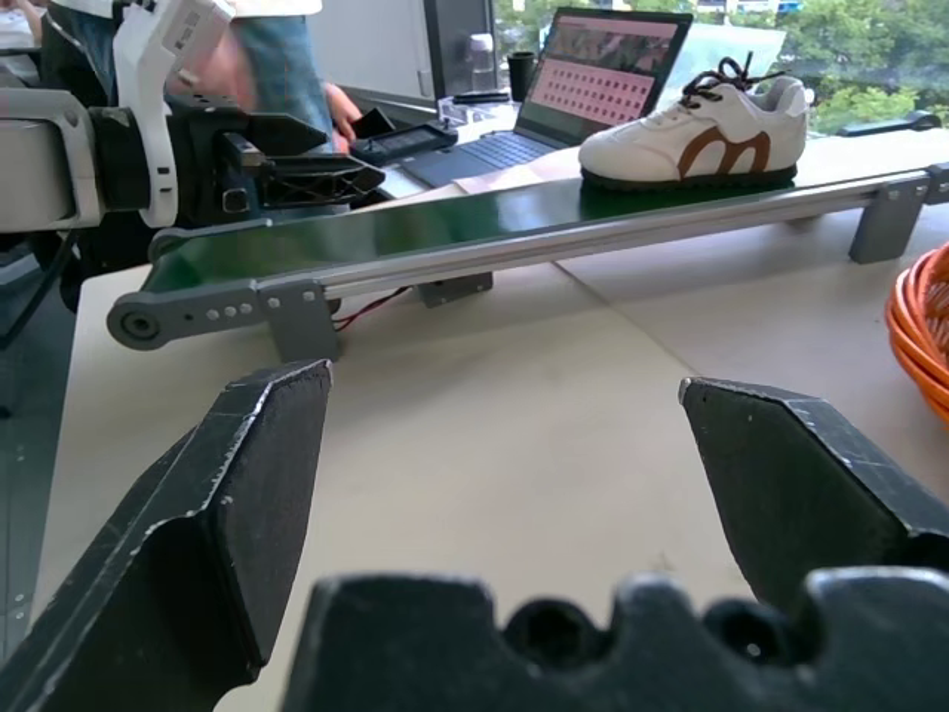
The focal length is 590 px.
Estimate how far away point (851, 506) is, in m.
0.063
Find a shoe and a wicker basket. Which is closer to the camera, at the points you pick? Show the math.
Shoe: at (722, 134), depth ≈ 41.8 cm
Wicker basket: at (917, 310), depth ≈ 29.2 cm
Comparison: 29.2 < 41.8
Closer to the camera: wicker basket
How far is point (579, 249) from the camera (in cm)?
40.3
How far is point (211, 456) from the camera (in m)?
0.064
